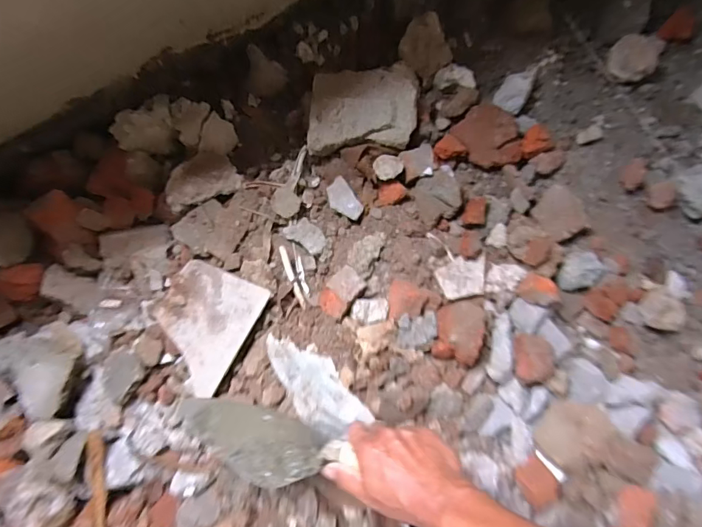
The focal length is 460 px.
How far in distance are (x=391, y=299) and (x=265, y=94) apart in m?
0.364

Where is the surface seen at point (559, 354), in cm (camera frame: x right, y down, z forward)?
(31.0, 13.5, 67.7)

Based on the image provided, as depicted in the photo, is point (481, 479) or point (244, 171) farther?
point (244, 171)

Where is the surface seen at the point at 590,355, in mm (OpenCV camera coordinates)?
(366, 141, 699)

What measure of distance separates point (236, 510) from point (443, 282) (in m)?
0.422

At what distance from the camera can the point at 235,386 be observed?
0.603 metres

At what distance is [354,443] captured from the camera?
443 millimetres

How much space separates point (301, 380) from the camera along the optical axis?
58.2 cm

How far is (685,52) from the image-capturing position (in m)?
0.773

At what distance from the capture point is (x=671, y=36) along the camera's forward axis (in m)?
0.725

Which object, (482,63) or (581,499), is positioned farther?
(482,63)

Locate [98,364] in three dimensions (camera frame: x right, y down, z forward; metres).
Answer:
(-0.347, 0.138, 0.628)

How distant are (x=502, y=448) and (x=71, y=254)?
67.5 cm

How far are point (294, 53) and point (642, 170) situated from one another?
56.7 cm

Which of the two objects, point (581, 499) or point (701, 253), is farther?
point (701, 253)

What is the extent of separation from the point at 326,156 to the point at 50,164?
40.1cm

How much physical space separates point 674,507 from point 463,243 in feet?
1.454

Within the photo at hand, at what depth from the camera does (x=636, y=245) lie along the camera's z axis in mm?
726

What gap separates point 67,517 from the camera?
0.594 meters

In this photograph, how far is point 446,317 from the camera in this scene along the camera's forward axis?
2.036 ft

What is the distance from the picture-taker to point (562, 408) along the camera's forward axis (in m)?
0.666
